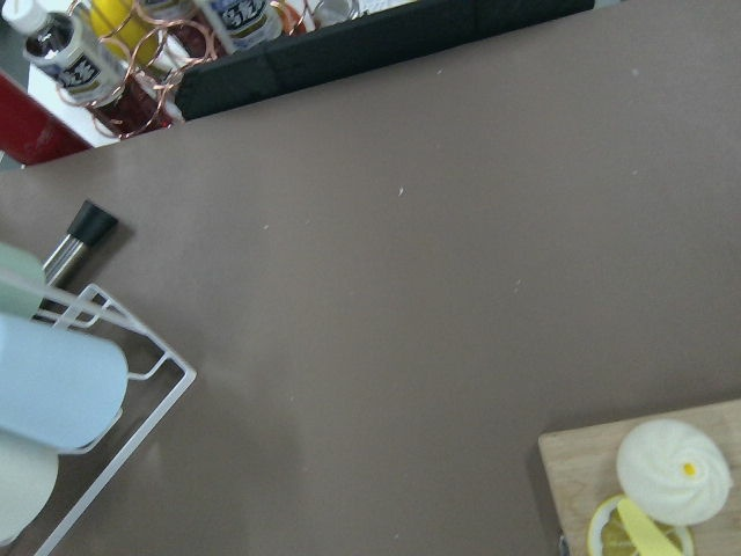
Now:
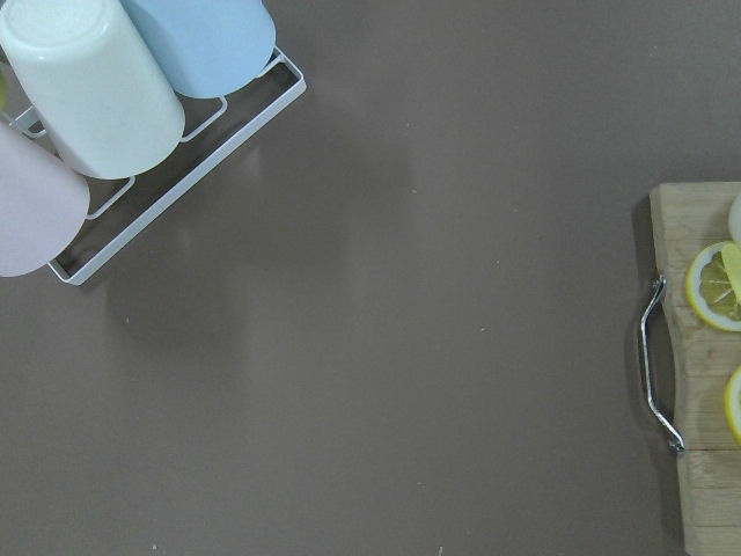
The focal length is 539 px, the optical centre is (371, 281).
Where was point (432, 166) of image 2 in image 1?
[320, 439]
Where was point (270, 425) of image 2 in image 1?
out of view
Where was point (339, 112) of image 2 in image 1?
[229, 395]
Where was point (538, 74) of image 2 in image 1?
[411, 325]
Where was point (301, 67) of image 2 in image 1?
[188, 358]
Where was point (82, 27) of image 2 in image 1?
out of view
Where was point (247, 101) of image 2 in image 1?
[143, 397]
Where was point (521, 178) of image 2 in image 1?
[408, 440]
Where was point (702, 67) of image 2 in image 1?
[571, 290]
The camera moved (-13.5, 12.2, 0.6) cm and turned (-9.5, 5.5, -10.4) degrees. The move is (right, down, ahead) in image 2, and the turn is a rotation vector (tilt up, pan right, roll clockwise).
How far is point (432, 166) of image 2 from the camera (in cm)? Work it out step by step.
Match in image 1: (320, 439)
Lens distortion: small
Corrected for the turn = (320, 439) rotated by (9.5, -5.5, 10.4) degrees = (250, 332)
Shift in x = 250 - 432 = -182 px
Pixels from centre = 250 - 371 = -121 px
Depth = (focal length * move right - pixels from centre * move ahead) / shift = (539 * (-13.5) - (-121) * 0.6) / (-182) = (-7276.5 - (-72.6)) / (-182) = -7203.9 / (-182) = 39.6 cm
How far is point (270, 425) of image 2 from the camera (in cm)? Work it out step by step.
Match in image 1: out of view, so can't triangulate
Depth by eye ~ 36.8 cm
